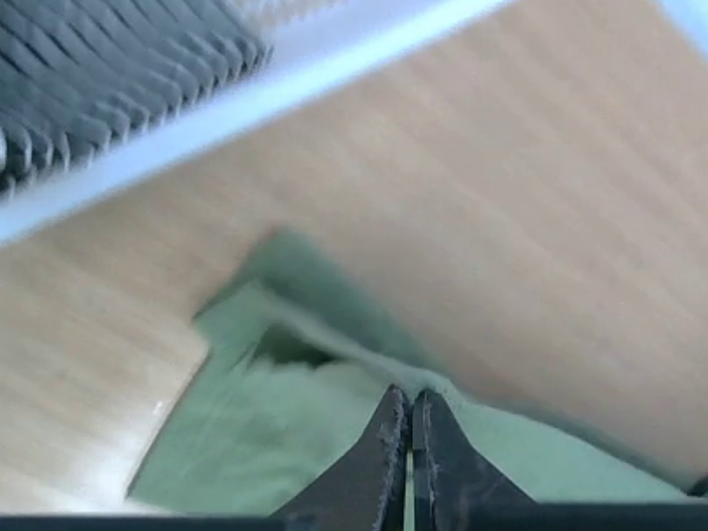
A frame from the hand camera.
<question>Is it point (70,93) or point (514,315) that's closer to the camera?</question>
<answer>point (70,93)</answer>
<question>Order point (67,428) and point (638,6) by distance to the camera: which is closest?</question>
<answer>point (67,428)</answer>
<question>How far does the camera sit from point (327,297), in millimeters?</question>
<answer>382</answer>
<question>What's the camera's distance to point (443,65), in millimeters?</question>
<answer>414</answer>
<question>What distance is point (371,152) from the camera at, in millimeters?</question>
<answer>396</answer>
<question>What's the 3D distance point (638,6) to point (371,152), in millimeters?</question>
<answer>232</answer>
<question>I'm wondering how far point (70,93) is from point (514,315). (Unit: millimeters)</question>
<answer>273</answer>
